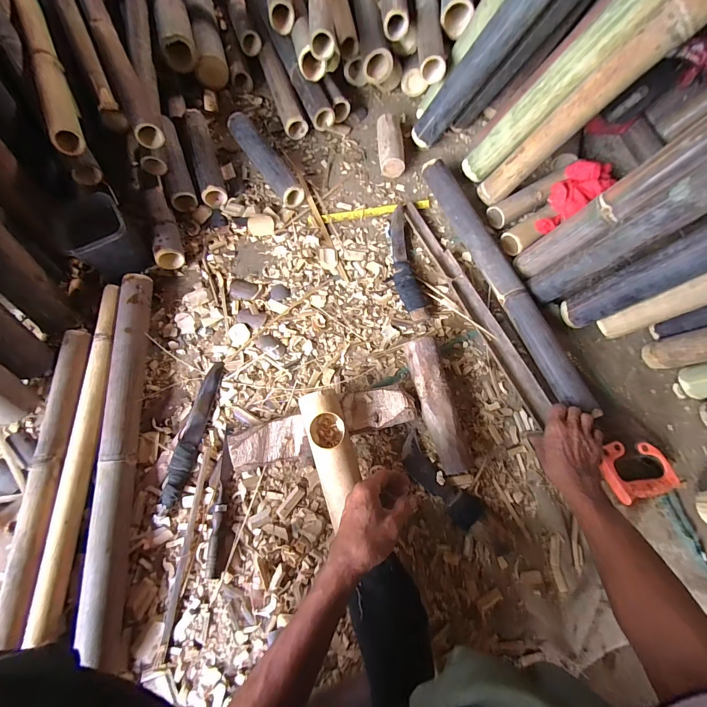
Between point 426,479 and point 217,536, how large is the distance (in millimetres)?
370

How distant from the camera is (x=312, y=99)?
31.19 inches

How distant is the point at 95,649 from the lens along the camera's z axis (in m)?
0.467

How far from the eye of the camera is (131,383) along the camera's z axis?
60.4cm

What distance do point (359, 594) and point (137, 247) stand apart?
745mm

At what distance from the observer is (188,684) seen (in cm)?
50.1

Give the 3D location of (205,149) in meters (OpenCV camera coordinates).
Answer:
(-0.337, -0.466, 0.763)

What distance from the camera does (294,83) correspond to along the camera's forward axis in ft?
2.690

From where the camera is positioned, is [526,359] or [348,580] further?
[526,359]

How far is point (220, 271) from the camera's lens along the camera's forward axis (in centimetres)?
72.7

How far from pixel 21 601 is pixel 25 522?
107 mm

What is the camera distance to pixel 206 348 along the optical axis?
671mm

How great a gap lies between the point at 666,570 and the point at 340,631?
45.4 cm

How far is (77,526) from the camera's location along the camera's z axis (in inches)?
21.28

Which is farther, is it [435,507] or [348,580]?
[435,507]

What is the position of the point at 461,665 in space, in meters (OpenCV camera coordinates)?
(0.080, 0.232, 0.248)

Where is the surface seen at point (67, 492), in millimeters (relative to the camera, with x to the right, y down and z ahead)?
(-465, 227, 544)

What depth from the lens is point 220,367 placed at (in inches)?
25.97

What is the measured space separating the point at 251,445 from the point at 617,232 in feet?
2.347

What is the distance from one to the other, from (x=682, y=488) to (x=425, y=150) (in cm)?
90.1

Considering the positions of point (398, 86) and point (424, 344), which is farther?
point (398, 86)

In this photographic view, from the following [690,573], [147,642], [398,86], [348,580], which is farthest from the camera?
[398,86]

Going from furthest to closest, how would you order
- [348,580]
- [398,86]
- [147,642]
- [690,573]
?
[398,86] > [690,573] > [147,642] > [348,580]
